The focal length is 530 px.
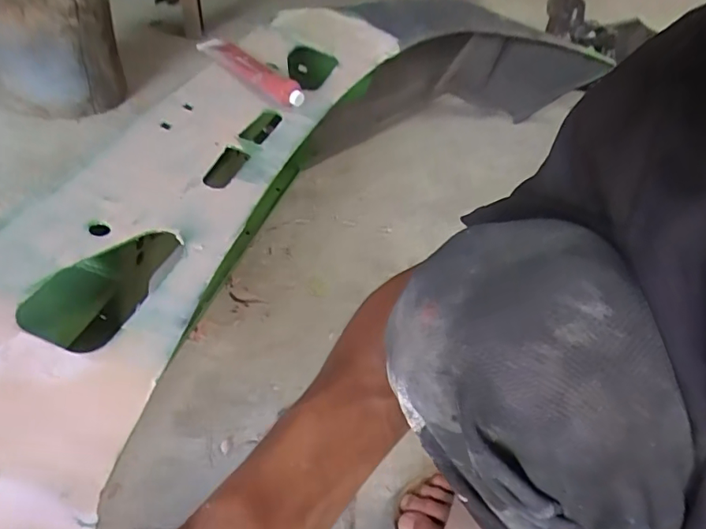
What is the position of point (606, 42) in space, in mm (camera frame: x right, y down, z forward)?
(746, -655, 1554)

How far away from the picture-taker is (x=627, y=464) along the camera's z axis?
21.6 centimetres

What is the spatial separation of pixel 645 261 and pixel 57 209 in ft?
1.471

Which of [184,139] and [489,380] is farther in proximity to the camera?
[184,139]

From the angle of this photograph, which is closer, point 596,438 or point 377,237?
point 596,438

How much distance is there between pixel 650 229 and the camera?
210mm

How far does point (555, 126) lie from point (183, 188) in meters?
1.204

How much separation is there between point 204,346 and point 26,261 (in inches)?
14.83

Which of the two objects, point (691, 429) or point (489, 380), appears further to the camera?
point (691, 429)

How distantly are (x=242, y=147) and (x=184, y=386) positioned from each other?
1.102 ft

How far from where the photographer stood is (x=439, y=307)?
0.218m

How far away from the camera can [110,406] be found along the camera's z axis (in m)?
0.347

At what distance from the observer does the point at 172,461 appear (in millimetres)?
630

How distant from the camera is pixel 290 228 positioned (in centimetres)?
95.0

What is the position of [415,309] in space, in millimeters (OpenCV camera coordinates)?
(27, 20, 232)

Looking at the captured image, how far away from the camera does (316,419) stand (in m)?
0.257

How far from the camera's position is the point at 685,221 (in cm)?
19.9

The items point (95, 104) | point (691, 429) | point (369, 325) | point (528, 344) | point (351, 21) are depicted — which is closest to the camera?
point (528, 344)

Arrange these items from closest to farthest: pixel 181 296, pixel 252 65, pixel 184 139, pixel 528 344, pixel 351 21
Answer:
pixel 528 344 → pixel 181 296 → pixel 184 139 → pixel 252 65 → pixel 351 21

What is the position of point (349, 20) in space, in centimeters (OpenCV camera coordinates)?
(-0.7, -40.5, 87.4)

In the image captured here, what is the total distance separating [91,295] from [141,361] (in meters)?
0.220

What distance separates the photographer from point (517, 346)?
19.1cm

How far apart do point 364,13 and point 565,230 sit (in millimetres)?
793
